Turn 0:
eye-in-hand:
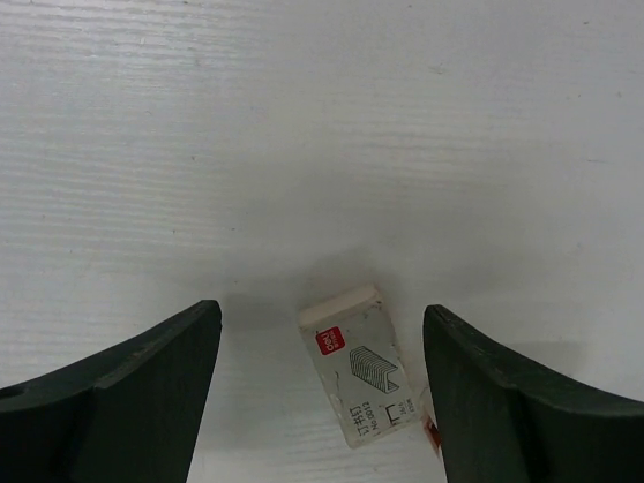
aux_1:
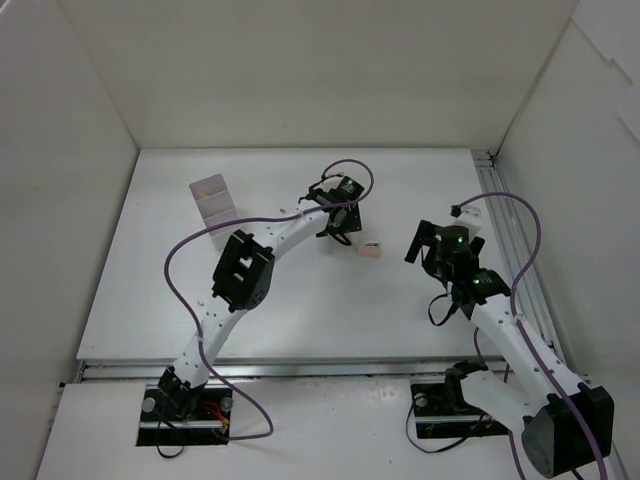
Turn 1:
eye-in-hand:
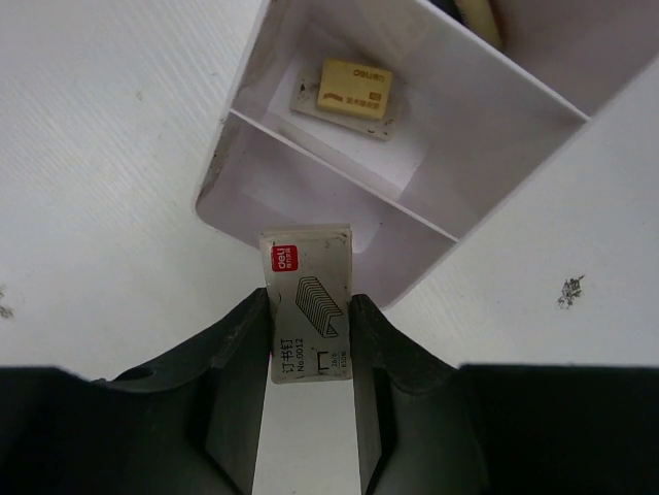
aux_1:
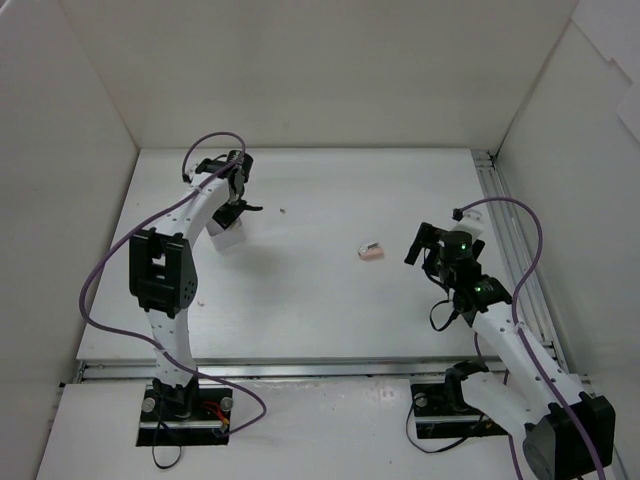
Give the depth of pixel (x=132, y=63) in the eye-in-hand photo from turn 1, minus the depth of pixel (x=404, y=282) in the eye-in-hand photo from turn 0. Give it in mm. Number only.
39
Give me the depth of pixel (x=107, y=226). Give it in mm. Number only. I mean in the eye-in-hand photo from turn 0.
145
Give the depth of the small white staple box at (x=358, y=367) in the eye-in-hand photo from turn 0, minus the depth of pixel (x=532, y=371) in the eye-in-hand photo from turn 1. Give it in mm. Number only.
120
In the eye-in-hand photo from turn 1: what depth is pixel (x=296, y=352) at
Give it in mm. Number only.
138
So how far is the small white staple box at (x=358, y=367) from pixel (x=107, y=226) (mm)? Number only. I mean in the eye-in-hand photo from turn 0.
95
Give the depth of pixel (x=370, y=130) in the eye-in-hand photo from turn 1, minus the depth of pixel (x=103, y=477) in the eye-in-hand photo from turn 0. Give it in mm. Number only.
127
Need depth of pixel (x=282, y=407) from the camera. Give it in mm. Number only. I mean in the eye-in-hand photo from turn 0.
171
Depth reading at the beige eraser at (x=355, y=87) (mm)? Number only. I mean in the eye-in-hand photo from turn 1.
185
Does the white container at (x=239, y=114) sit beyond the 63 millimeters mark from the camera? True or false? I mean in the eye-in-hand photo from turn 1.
true
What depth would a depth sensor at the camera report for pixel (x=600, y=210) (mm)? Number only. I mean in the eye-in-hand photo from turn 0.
166
